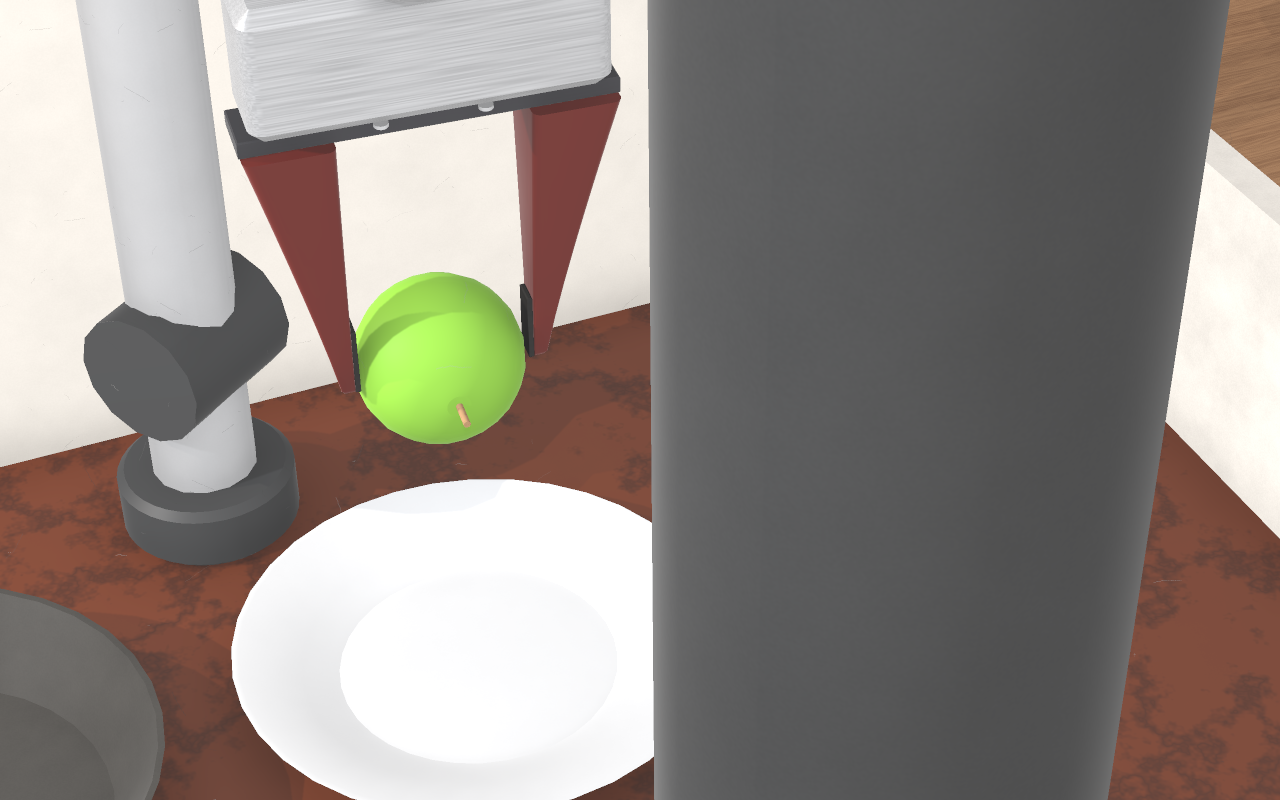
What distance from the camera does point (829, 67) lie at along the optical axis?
0.295 metres

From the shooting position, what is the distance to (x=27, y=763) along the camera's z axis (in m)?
1.097

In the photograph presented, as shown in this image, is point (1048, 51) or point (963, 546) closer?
point (1048, 51)

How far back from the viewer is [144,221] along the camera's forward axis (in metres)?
1.103

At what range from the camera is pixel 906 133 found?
29.5 centimetres

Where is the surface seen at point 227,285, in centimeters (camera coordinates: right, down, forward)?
(-19.6, -5.4, 114.6)

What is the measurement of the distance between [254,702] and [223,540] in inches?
4.74

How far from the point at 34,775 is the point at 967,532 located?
2.743ft

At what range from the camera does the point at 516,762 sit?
1.094 metres

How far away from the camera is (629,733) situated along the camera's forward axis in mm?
1097

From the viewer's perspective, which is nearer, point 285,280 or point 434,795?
point 434,795

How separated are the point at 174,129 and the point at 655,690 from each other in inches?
28.59

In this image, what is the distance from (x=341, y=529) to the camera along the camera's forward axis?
1201 mm

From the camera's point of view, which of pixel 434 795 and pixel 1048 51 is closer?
pixel 1048 51

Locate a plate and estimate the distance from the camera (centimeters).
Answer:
(457, 645), 115.7 centimeters

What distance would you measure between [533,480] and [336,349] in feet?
1.506

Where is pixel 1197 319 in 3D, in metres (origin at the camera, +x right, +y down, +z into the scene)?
(0.288, -0.042, 1.243)

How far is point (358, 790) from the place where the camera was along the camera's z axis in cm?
106.0
